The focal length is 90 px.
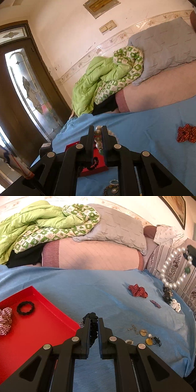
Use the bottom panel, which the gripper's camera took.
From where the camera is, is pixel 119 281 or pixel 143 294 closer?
pixel 143 294

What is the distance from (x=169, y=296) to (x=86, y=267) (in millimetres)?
552

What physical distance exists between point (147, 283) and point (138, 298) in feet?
0.784

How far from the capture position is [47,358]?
4.9cm

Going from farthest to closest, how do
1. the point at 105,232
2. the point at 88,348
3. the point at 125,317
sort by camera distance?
1. the point at 105,232
2. the point at 125,317
3. the point at 88,348

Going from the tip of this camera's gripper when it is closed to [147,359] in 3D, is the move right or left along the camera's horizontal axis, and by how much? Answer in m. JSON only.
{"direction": "right", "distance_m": 0.042}

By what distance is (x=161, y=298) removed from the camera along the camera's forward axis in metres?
0.444

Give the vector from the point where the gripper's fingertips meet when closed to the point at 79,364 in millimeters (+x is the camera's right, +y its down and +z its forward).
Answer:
(-31, 103, 13)

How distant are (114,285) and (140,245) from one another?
0.544 meters

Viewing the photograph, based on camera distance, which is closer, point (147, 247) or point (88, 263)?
point (88, 263)

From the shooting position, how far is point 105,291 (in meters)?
0.375

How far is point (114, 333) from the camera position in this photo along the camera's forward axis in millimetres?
228

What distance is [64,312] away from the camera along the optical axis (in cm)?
24.5

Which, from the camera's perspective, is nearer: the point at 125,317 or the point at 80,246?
the point at 125,317

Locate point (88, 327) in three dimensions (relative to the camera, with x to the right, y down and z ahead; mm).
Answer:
(-11, 37, 97)

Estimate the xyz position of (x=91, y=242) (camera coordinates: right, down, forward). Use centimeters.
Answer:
(-3.7, -31.9, 51.3)

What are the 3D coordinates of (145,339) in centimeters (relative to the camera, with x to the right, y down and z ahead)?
(14.0, 13.1, 22.2)

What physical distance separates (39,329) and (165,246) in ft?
3.157

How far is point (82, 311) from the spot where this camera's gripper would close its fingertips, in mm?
142

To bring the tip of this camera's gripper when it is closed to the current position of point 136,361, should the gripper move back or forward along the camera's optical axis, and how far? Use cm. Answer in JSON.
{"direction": "back", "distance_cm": 7.2}

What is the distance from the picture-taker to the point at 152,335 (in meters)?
0.235

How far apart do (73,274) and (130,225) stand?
65.7 cm

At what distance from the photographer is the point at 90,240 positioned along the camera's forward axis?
50.9 centimetres

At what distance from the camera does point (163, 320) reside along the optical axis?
301 millimetres

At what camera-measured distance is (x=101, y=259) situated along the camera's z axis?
57.2cm

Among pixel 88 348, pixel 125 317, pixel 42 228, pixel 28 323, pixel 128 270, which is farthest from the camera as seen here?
pixel 128 270

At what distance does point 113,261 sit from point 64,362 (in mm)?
640
